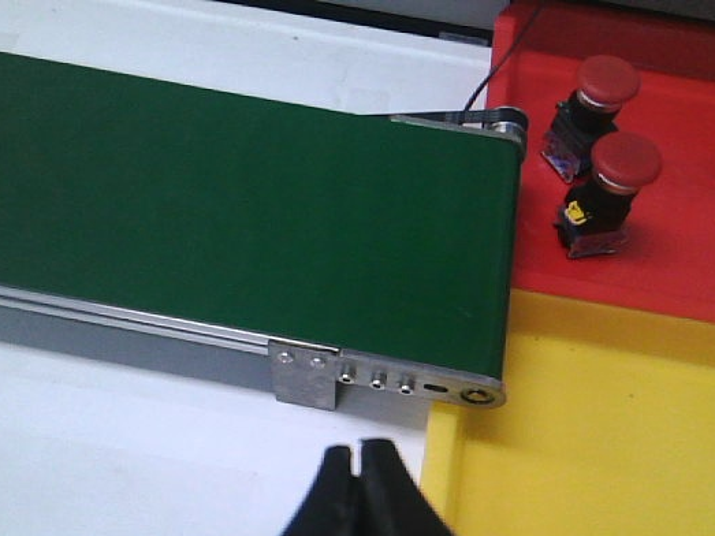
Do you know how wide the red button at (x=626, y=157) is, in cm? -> 3.6 cm, roughly.
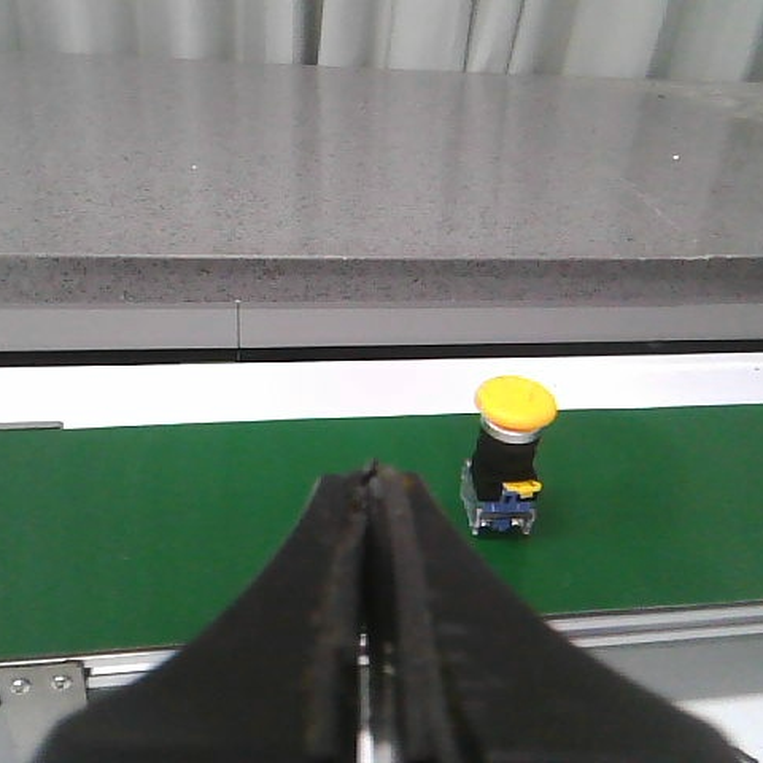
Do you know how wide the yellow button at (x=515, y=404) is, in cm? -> 3.7 cm, roughly.
